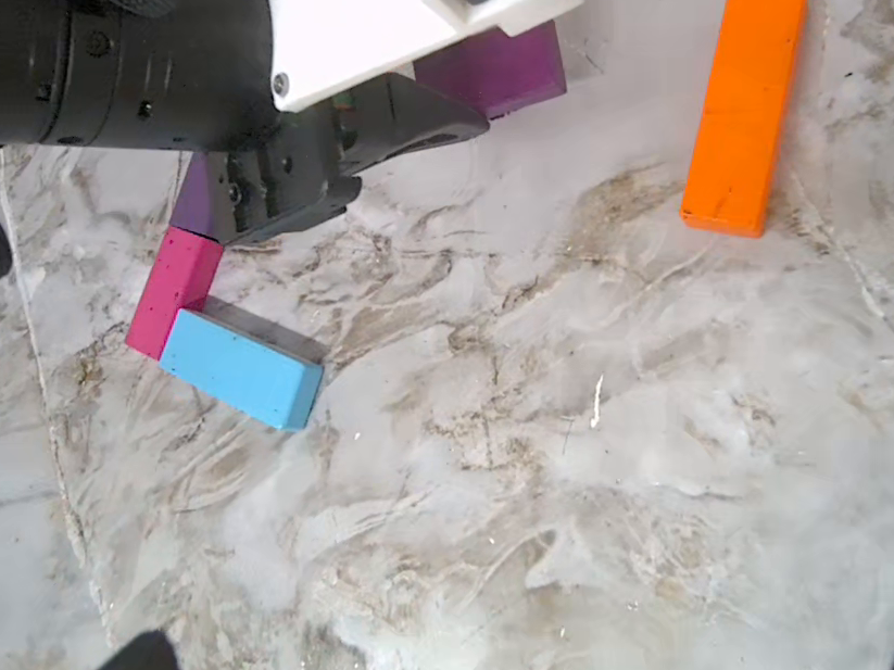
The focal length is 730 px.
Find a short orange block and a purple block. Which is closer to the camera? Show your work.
Short orange block: pixel (762, 20), depth ≈ 27.1 cm
Purple block: pixel (189, 218), depth ≈ 36.8 cm
Depths: 27.1 < 36.8
Closer: short orange block
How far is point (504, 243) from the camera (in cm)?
30.9
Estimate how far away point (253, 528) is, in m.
0.326
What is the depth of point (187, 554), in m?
0.338
